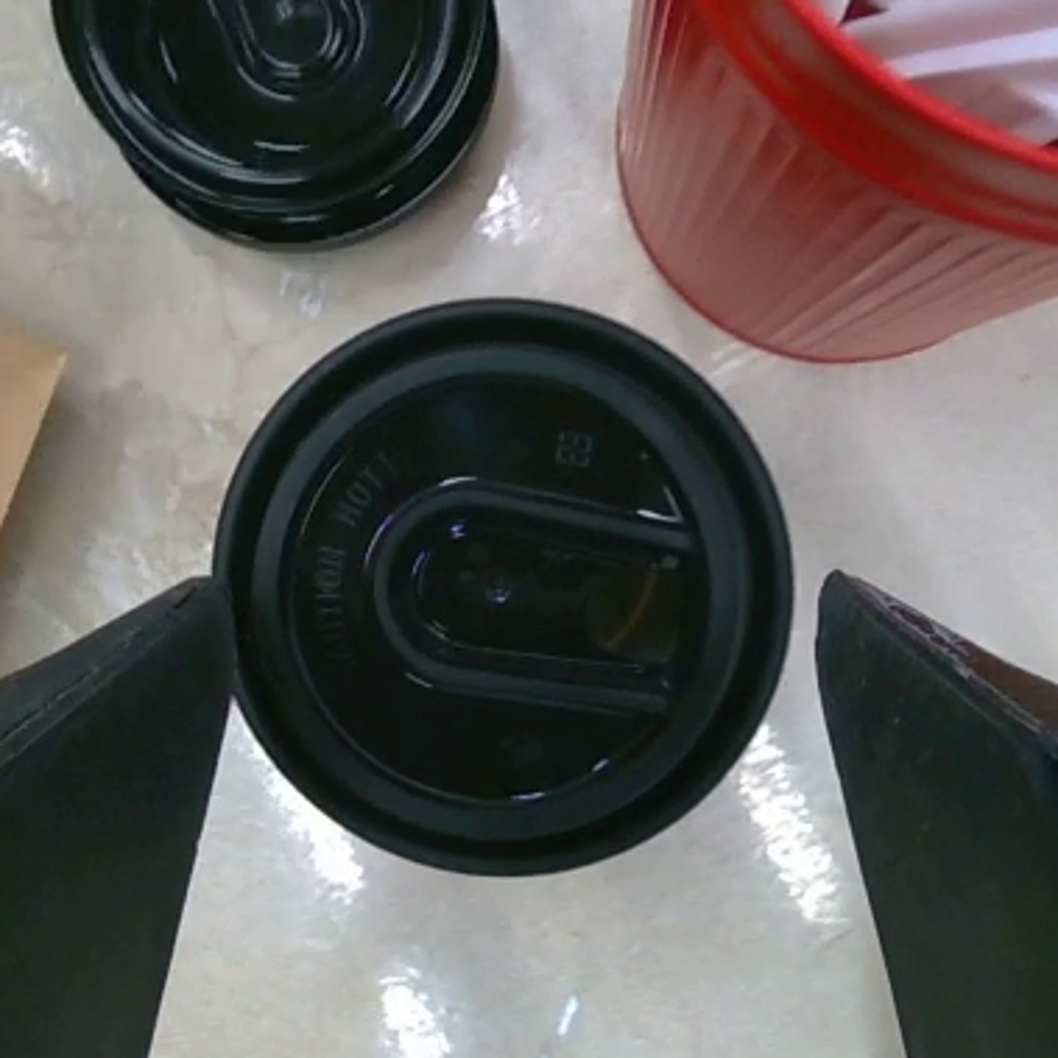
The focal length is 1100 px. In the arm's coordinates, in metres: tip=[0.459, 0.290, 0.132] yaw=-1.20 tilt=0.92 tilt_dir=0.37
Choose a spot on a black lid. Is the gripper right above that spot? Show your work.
Black lid: at (501, 556)
Going straight down, the gripper lands at: (524, 596)
Offset right in the image ≈ -0.003 m
Offset up in the image ≈ 0.006 m
Image right, in the arm's axes = (cos(yaw), sin(yaw)) = (cos(-1.20), sin(-1.20)) = (0.362, -0.932)
Image up, in the arm's axes = (-sin(yaw), cos(yaw)) = (0.932, 0.362)
Move = offset right · image right + offset up · image up = -0.003 · (0.362, -0.932) + 0.006 · (0.932, 0.362) = (0.005, 0.005) m
New position = tip + move = (0.459, 0.290) + (0.005, 0.005) = (0.464, 0.295) m
Length of the move = √(0.005² + 0.005²) = 0.007 m
Lined up (within 0.02 m)? 0.007 < 0.02, so yes
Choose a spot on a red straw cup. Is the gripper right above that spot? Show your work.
Red straw cup: at (830, 213)
Going straight down, the gripper lands at: (524, 596)
Offset right in the image ≈ 0.042 m
Offset up in the image ≈ 0.052 m
Image right, in the arm's axes = (cos(yaw), sin(yaw)) = (cos(-1.20), sin(-1.20)) = (0.362, -0.932)
Image up, in the arm's axes = (-sin(yaw), cos(yaw)) = (0.932, 0.362)
Move = offset right · image right + offset up · image up = 0.042 · (0.362, -0.932) + 0.052 · (0.932, 0.362) = (0.064, -0.020) m
New position = tip + move = (0.459, 0.290) + (0.064, -0.020) = (0.523, 0.270) m
Length of the move = √(0.064² + (-0.020)²) = 0.067 m
Lined up (within 0.02 m)? 0.067 ≥ 0.02, so no
